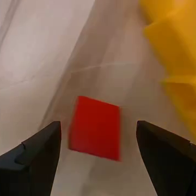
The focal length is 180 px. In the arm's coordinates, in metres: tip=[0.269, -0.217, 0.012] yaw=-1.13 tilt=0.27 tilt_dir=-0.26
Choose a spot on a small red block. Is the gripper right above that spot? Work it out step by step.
Small red block: at (95, 128)
Spot straight below the gripper: (97, 130)
Gap right in the image ~ -0.001 m
Gap up in the image ~ 0.000 m
Image right, in the arm's axes = (cos(yaw), sin(yaw)) = (cos(-1.13), sin(-1.13)) = (0.427, -0.904)
Image up, in the arm's axes = (-sin(yaw), cos(yaw)) = (0.904, 0.427)
Move = gap right * image right + gap up * image up = -0.001 * (0.427, -0.904) + 0.000 * (0.904, 0.427) = (0.000, 0.001) m
New position = tip + move = (0.269, -0.217) + (0.000, 0.001) = (0.269, -0.216) m
Length of the move = sqrt(0.000**2 + 0.001**2) = 0.001 m
Lined up (within 0.02 m)? 0.001 < 0.02, so yes
